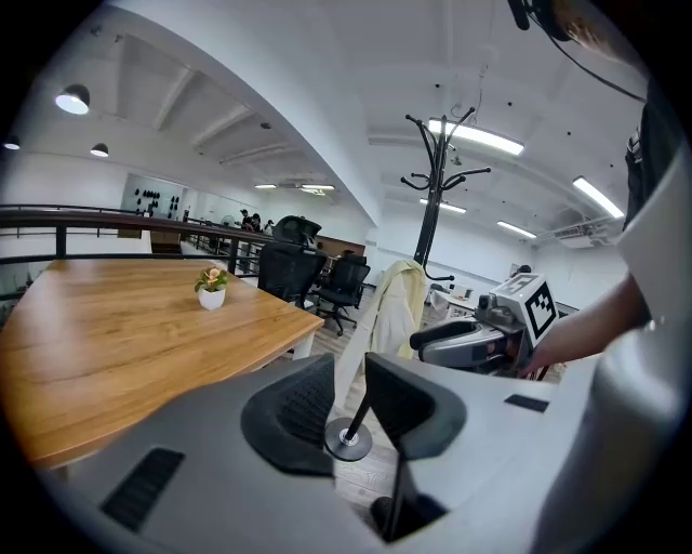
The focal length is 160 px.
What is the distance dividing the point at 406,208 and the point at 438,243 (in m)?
1.521

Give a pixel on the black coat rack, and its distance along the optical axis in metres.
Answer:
[433,206], 0.528 metres

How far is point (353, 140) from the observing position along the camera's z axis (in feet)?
7.711

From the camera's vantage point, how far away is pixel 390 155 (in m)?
3.043

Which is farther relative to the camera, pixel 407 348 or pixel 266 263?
pixel 266 263

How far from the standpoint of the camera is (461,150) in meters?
2.126

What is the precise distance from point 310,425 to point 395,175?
15.765 ft

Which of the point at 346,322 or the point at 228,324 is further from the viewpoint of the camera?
the point at 346,322

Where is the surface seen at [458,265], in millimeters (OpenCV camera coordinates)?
(3447, -321, 4404)

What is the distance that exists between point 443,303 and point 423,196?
3402 mm

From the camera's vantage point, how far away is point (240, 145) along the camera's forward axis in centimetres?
344.4

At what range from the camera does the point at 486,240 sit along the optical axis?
4.047 metres

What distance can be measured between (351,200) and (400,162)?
149.5 centimetres

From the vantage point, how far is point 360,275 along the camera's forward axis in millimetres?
2542

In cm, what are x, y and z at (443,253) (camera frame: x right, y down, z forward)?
(299.6, -68.9, 454.9)

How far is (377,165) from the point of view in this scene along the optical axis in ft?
11.661

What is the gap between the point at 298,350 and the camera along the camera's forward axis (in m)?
0.630

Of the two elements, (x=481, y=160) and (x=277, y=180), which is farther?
(x=277, y=180)
